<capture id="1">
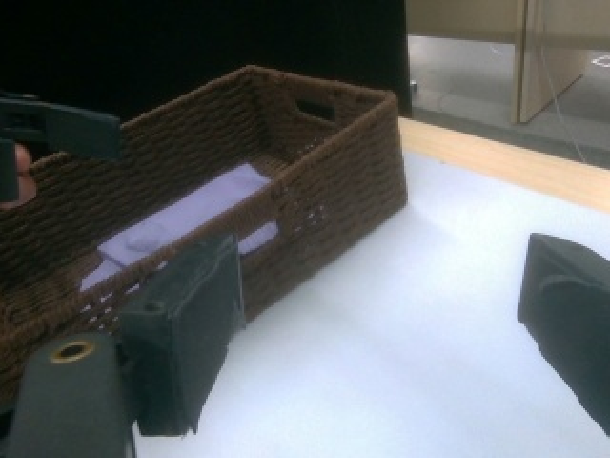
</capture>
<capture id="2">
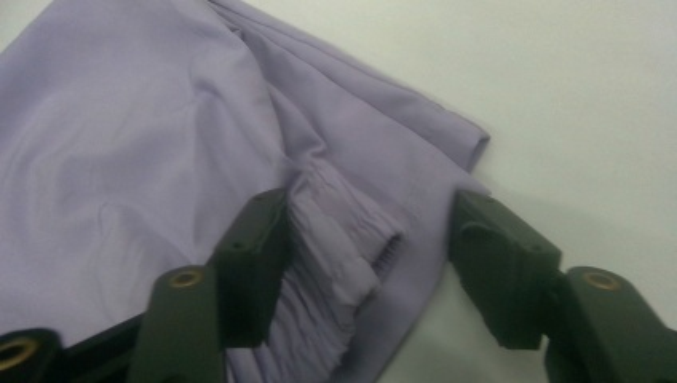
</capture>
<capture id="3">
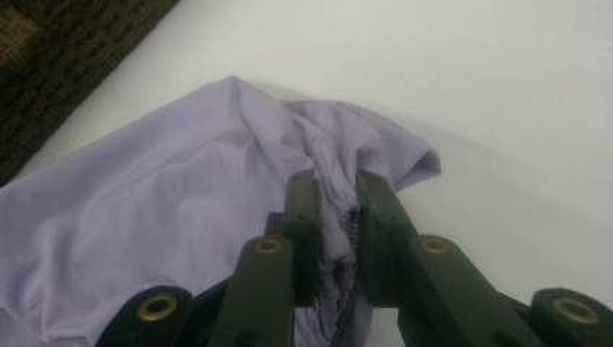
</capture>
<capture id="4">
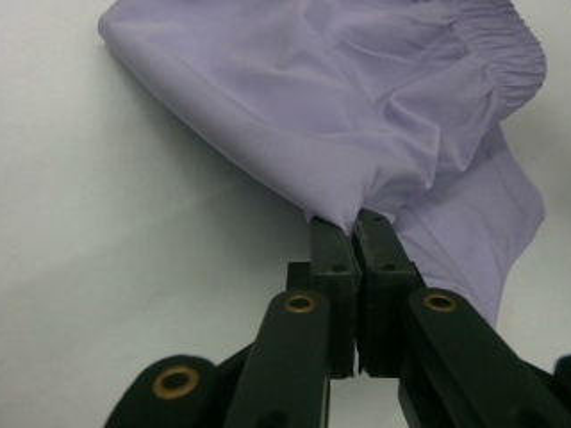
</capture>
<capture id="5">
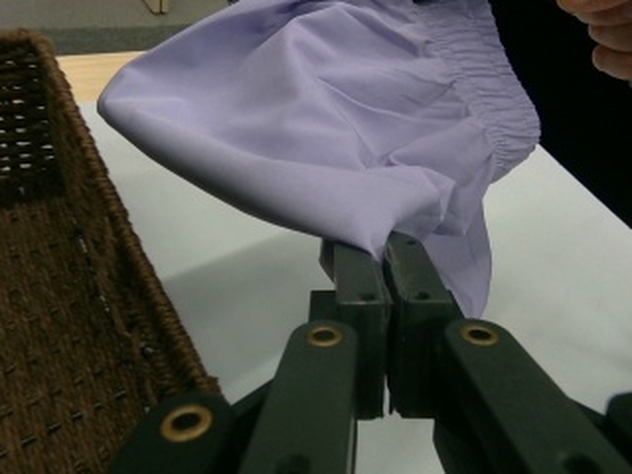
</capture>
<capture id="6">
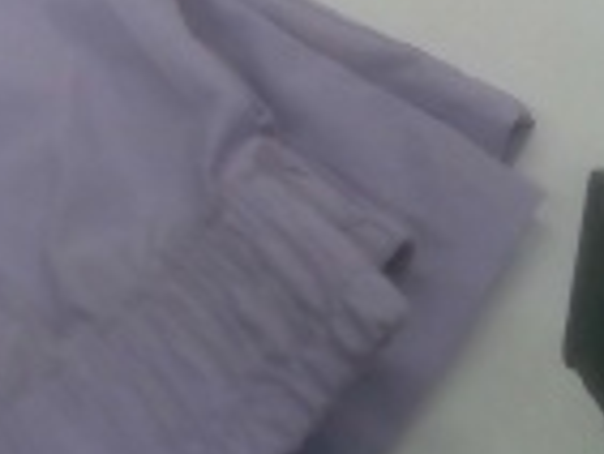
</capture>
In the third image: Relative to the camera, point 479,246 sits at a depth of 6.4 inches.
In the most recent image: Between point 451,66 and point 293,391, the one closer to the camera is point 293,391.
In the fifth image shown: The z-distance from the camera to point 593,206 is 21.9 inches.
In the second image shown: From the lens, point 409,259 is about 3.7 inches away.
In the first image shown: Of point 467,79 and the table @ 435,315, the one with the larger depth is point 467,79.
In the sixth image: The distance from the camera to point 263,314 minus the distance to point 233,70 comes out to -1.1 inches.
